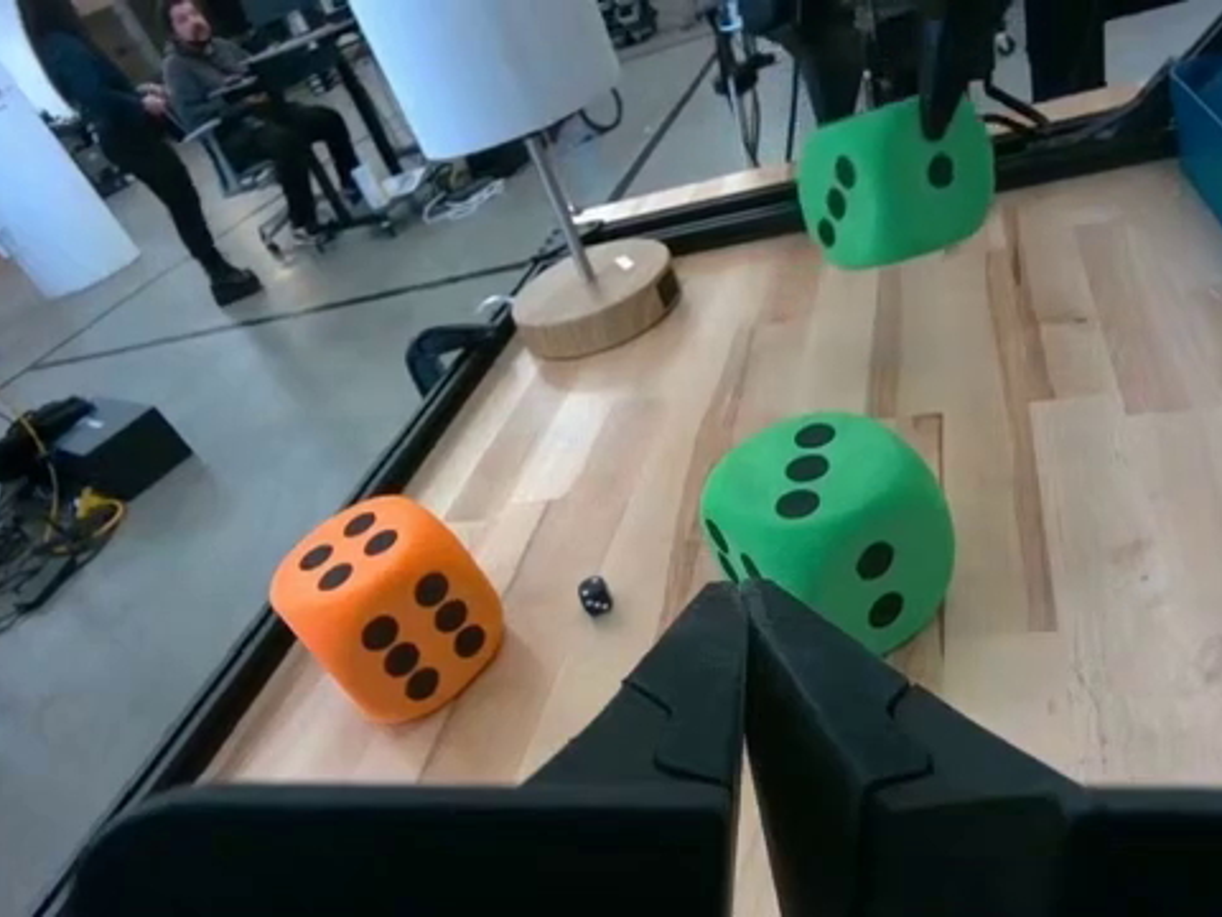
For the bright green die at (826, 518) to end up at the orange-red die at (385, 599), does it shift right or left? Left.
Is the orange-red die at (385, 599) narrower than 220 mm or not? True or false? True.
